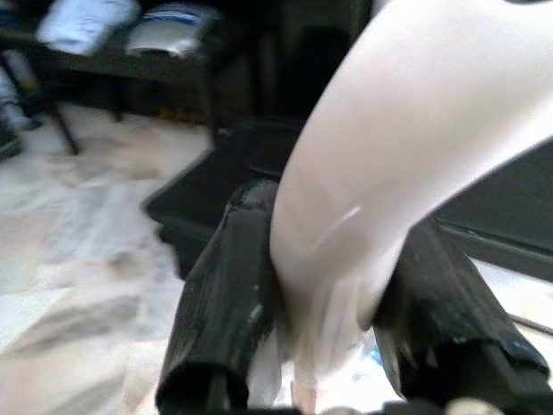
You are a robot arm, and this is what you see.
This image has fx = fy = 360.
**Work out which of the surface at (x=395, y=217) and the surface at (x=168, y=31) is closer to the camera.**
surface at (x=395, y=217)

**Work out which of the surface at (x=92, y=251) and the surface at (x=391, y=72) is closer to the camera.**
surface at (x=391, y=72)

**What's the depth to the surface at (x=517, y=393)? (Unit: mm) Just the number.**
65

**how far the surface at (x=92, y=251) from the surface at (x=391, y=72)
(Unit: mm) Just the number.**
1095

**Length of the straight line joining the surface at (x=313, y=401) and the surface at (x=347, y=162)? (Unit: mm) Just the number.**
50

